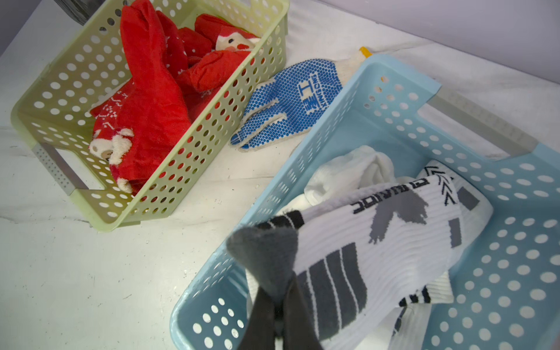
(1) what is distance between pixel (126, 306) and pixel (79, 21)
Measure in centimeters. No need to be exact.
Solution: Pixel (79, 21) lies at a distance from pixel (126, 306) of about 43cm.
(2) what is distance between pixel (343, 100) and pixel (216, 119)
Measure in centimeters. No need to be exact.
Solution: Pixel (216, 119) lies at a distance from pixel (343, 100) of about 14cm.
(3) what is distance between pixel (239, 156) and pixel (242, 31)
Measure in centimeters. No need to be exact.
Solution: Pixel (242, 31) lies at a distance from pixel (239, 156) of about 17cm.
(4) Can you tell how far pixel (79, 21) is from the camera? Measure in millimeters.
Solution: From the viewpoint of this photo, pixel (79, 21) is 331mm away.
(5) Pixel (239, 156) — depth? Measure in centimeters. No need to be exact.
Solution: Along the camera's viewing axis, pixel (239, 156) is 27cm out.
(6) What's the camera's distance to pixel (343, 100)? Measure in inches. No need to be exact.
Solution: The z-distance from the camera to pixel (343, 100) is 7in.
